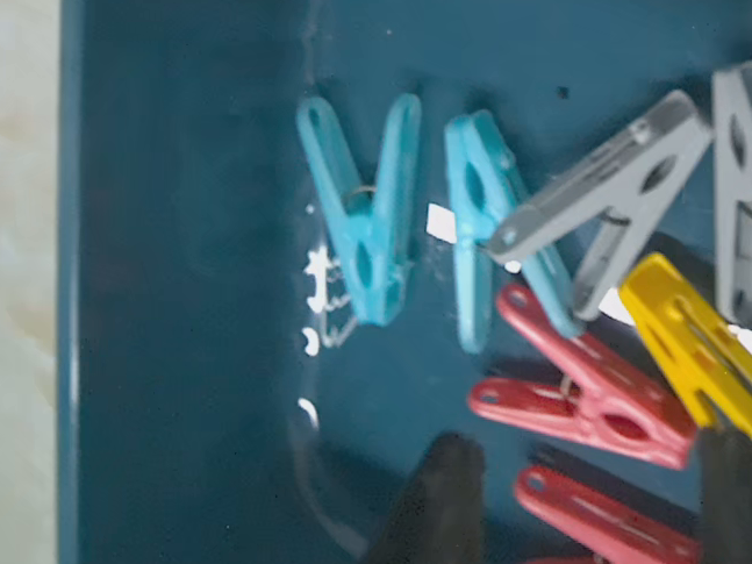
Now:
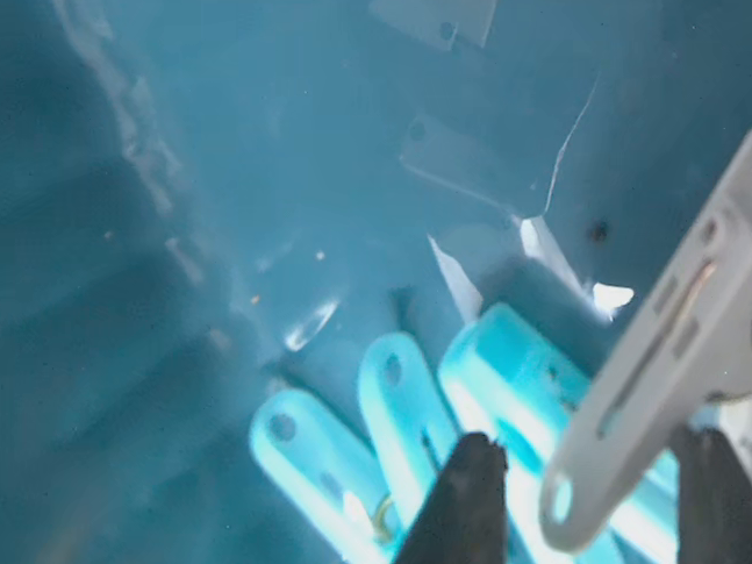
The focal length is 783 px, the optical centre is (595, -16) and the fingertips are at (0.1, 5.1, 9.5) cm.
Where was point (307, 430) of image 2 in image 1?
[324, 126]
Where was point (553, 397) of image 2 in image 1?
[505, 173]
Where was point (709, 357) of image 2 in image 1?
[615, 188]
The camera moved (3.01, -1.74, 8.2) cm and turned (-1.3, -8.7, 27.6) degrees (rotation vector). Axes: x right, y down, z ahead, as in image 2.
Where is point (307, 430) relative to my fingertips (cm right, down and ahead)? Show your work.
Match in image 1: (324, 126)
Lens distortion: small
Corrected for the turn = (324, 126) rotated by (1.3, 8.7, -27.6) degrees = (536, 182)
Shift in y = 182 − 430 = -248 px
Pixels from centre = 182 − (-16) = 198 px
Depth = (focal length × move down − pixels from centre × move ahead) / shift = (783 × (-1.74) − 198 × 8.2) / (-248) = (-1362.42 − 1623.6) / (-248) = -2986.02 / (-248) = 12.0 cm
Right of the camera ≈ -4.4 cm
Down from the camera ≈ 6.4 cm
Offset = (right, down, depth) − fingertips = (-4.4, 6.4, 12.0) − (0.1, 5.1, 9.5) = (-4.5, 1.3, 2.5) cm
Between the fingers? no
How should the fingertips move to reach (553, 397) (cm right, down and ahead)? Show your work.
Match in image 1: (505, 173)
Lens distortion: small
Corrected for the turn = (505, 173) rotated by (1.3, 8.7, -27.6) degrees = (713, 147)
Shift in y = 147 − 397 = -250 px
Pixels from centre = 147 − (-16) = 163 px
Depth = (focal length × move down − pixels from centre × move ahead) / shift = (783 × (-1.74) − 163 × 8.2) / (-250) = (-1362.42 − 1336.6) / (-250) = -2699.02 / (-250) = 10.8 cm
Right of the camera ≈ -0.6 cm
Down from the camera ≈ 5.3 cm
Offset = (right, down, depth) − fingertips = (-0.6, 5.3, 10.8) − (0.1, 5.1, 9.5) = (-0.7, 0.2, 1.3) cm
Between the fingers? maybe
